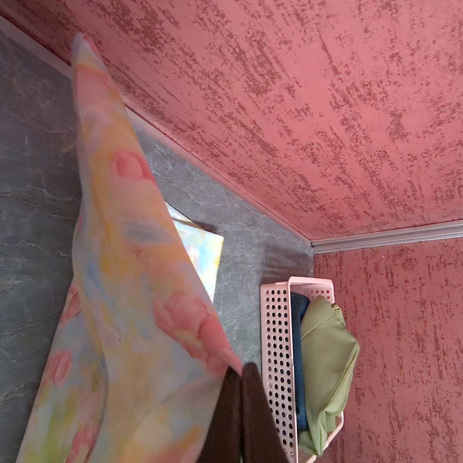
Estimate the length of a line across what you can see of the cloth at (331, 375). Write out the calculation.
True size ≈ 9.9 cm
Edge pixels: (304, 375), (352, 376)
Size in the image = sqrt((352 - 304)^2 + (376 - 375)^2) = 48 px
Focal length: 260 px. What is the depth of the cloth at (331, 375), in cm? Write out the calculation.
Distance = focal length * true size / size in the image = 260 * 9.9 / 48 = 53.6 cm
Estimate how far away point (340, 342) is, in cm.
55.9
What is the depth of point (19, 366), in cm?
26.1
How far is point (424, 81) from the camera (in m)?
0.321
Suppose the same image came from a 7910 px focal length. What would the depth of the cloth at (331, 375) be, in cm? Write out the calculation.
Distance = focal length * true size / size in the image = 7910 * 9.9 / 48 = 1631.4 cm
